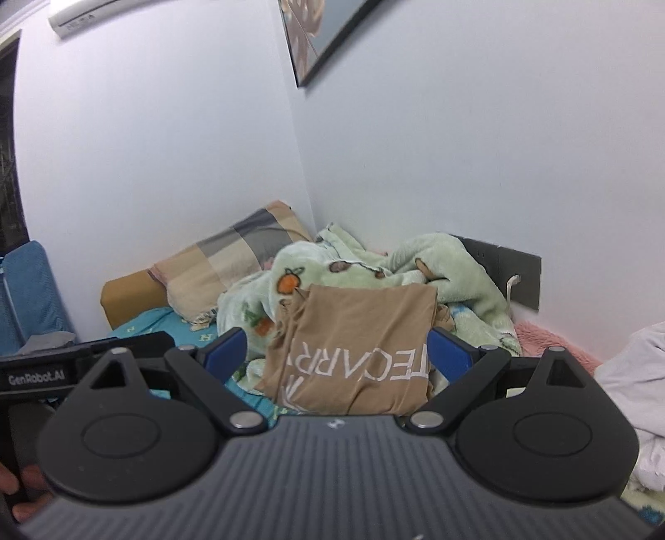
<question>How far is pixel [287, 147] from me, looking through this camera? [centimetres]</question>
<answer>Approx. 134.5 centimetres.</answer>
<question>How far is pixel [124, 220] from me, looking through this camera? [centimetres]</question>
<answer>Approx. 116.6 centimetres.</answer>
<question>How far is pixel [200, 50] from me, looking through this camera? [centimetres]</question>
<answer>Approx. 111.7 centimetres.</answer>
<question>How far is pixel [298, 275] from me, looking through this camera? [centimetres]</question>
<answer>Approx. 52.7 centimetres.</answer>
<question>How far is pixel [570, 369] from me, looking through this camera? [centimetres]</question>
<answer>Approx. 6.6 centimetres.</answer>
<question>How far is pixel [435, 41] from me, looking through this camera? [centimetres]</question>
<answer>Approx. 40.0 centimetres.</answer>
